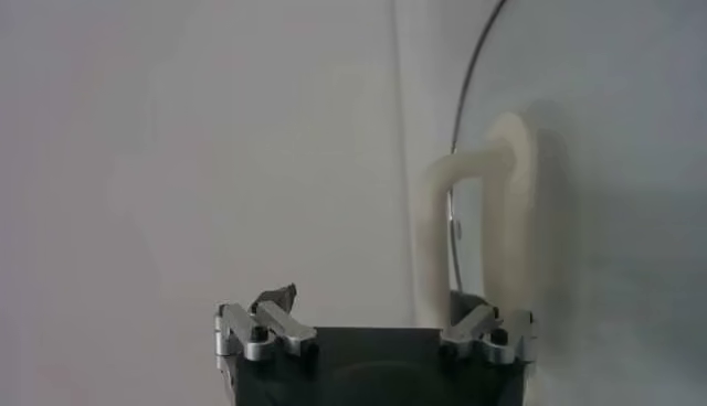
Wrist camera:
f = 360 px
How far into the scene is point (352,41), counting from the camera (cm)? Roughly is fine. roughly 47 cm
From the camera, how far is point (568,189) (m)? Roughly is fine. roughly 0.16 m
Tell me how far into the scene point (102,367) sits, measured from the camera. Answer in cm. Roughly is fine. roughly 52 cm
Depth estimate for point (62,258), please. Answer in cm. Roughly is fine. roughly 49 cm
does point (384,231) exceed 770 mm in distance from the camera no
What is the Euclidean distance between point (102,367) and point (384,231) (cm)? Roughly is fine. roughly 46 cm
